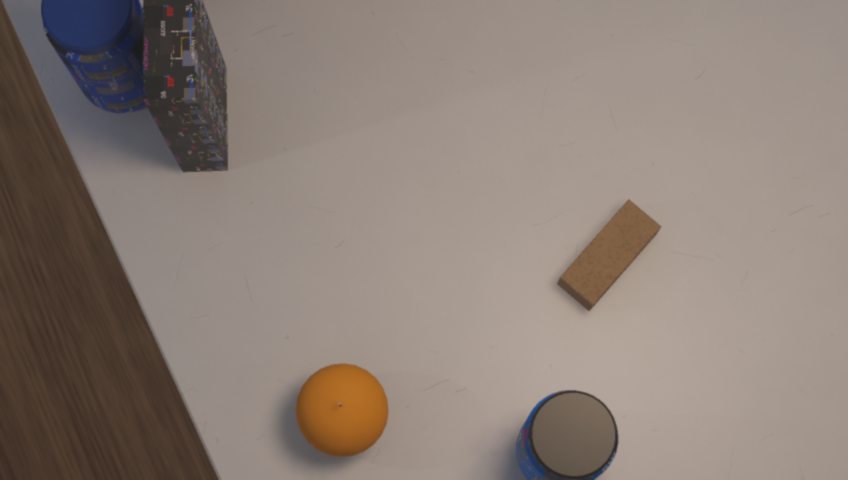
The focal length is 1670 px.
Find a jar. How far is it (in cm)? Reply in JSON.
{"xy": [567, 438], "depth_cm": 114.2}
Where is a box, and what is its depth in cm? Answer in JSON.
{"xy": [608, 255], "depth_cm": 126.7}
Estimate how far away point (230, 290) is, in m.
1.29
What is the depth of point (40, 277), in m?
1.95
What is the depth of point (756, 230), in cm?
130.1
